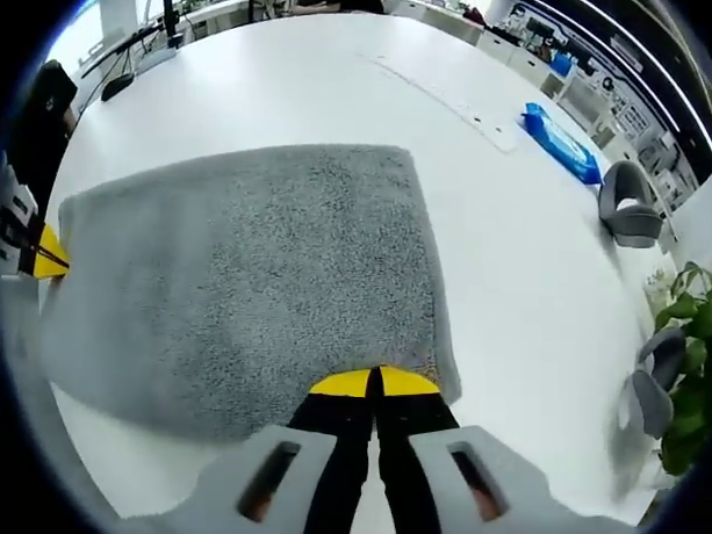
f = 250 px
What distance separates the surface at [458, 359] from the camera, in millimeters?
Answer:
Roughly 133 mm
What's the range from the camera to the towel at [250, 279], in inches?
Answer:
Roughly 4.9 in
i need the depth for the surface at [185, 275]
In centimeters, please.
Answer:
Roughly 11.9 cm
